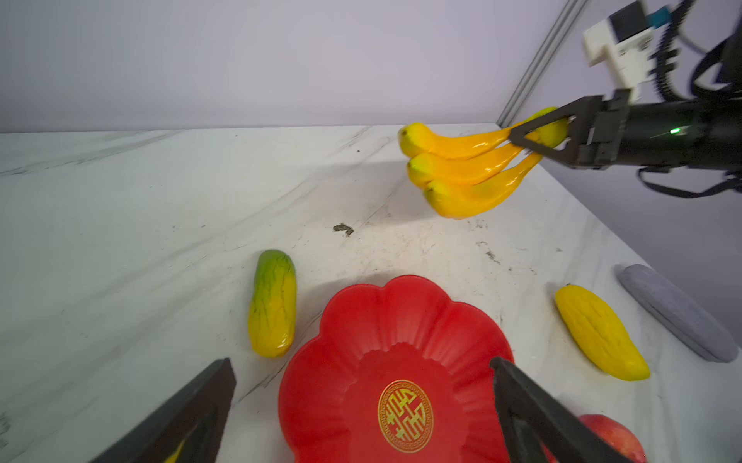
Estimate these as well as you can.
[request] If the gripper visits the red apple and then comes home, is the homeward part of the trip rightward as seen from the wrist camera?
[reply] No.
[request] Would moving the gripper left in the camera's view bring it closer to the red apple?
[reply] No.
